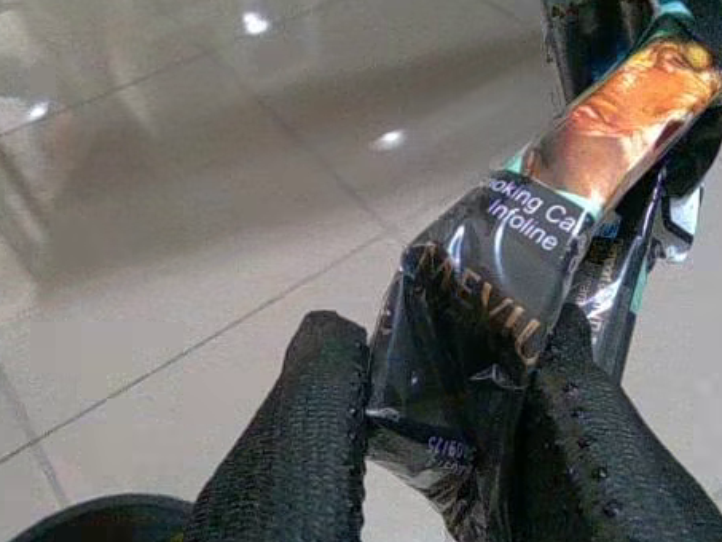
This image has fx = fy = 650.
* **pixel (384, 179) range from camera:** 100.7 centimetres
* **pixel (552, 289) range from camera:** 7.2 centimetres
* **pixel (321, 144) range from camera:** 105.1 centimetres
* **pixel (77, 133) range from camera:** 107.4 centimetres
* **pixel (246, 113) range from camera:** 109.6 centimetres
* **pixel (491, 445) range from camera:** 7.7 centimetres
